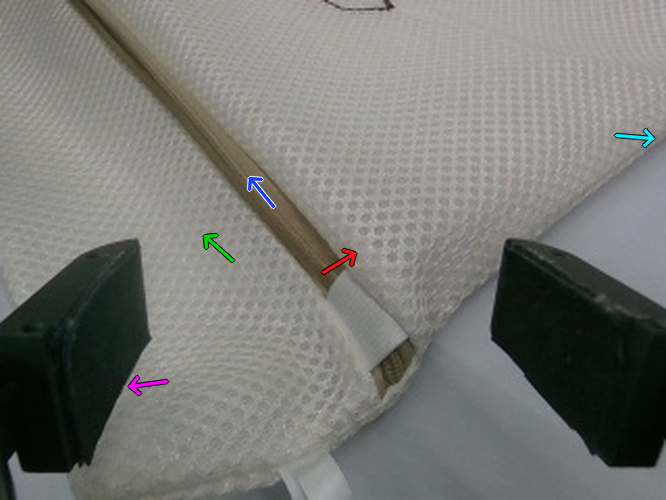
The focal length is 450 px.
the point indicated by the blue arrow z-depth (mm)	139
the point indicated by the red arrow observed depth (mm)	120
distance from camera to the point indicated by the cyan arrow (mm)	161
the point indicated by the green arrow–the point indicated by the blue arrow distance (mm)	23
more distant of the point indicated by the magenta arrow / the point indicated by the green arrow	point indicated by the green arrow
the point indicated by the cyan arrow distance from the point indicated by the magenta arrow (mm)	178
